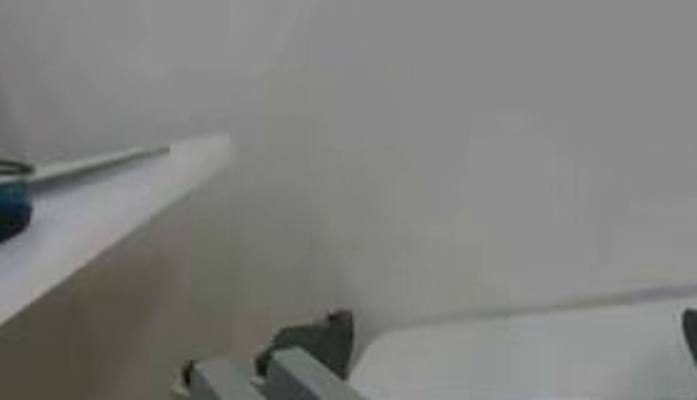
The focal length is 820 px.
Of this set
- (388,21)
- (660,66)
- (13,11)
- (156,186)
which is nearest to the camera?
(156,186)

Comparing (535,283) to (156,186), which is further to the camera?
(535,283)

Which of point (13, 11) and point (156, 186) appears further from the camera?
point (13, 11)

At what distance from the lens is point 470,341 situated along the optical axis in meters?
0.691

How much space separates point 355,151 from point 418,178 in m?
0.059

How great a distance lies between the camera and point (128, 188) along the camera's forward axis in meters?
0.537

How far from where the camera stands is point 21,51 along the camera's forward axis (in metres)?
0.786

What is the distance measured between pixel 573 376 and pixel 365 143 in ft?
0.856

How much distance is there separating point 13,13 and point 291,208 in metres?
0.304

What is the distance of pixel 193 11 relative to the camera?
2.381ft

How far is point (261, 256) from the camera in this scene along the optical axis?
779 millimetres

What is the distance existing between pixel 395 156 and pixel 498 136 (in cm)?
9.1

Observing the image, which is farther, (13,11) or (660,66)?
(13,11)

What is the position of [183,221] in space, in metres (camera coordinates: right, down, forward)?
(-0.147, 0.018, 0.791)

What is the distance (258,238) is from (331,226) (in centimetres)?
7.1

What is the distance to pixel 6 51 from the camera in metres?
0.791

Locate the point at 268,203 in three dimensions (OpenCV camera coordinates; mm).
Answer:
(-68, 2, 761)

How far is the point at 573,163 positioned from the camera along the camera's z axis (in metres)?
0.667

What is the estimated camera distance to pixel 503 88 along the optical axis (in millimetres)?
666

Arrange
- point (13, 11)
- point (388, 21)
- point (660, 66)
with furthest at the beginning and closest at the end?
point (13, 11), point (388, 21), point (660, 66)

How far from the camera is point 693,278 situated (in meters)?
0.666

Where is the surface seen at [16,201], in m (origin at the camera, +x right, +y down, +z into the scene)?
(-0.180, -0.001, 0.486)

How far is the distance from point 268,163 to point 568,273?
0.281 meters
